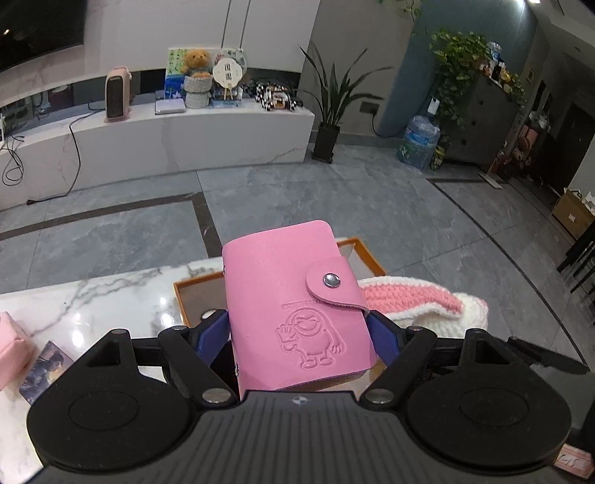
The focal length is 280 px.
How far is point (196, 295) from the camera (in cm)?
24.5
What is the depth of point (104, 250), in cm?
83.3
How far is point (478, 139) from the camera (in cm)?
209.6
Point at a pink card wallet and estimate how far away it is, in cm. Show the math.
Location: (296, 303)
Opposite edges: (230, 318), (360, 292)
Size in pixels = sqrt((360 - 230)^2 + (318 - 292)^2) = 133 px
Actual size: about 7.0 cm
Depth = focal length * actual size / size in pixels = 280 * 7.0 / 133 = 14.7 cm
